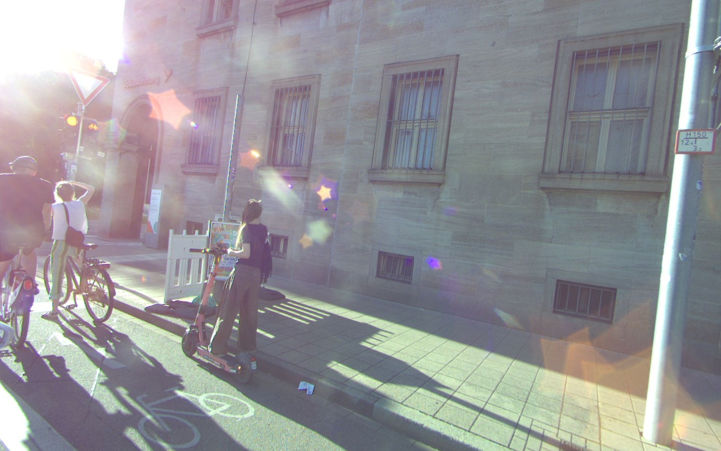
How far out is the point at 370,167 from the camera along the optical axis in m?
7.96

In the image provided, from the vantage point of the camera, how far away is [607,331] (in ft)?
18.5

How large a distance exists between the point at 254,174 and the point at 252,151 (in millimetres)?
606

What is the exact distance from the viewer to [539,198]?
6.26m

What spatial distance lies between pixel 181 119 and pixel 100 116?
34.9 metres

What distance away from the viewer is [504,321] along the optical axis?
20.9 feet

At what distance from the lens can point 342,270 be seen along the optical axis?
8.22 meters

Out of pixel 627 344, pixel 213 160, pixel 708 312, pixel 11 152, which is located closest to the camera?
pixel 708 312

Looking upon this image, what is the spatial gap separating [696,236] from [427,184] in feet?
14.9

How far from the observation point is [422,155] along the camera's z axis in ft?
25.3

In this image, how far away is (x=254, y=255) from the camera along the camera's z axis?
3910 millimetres

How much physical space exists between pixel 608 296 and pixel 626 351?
79 cm

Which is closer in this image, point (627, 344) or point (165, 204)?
point (627, 344)

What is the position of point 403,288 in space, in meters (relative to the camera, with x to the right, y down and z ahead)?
(0.82, 1.03, 7.43)

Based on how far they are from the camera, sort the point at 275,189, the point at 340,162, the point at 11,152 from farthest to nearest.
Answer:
the point at 11,152 > the point at 275,189 > the point at 340,162

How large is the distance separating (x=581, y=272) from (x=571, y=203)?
1.08 m

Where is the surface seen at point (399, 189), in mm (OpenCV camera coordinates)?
(770, -909, 7615)

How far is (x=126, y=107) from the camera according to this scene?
532 inches

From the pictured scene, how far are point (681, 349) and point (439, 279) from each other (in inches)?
164

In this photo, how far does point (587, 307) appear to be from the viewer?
235 inches

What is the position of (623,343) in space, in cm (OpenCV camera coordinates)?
(391, 155, 554)

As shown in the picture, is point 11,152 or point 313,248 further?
point 11,152

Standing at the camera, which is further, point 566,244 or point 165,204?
point 165,204
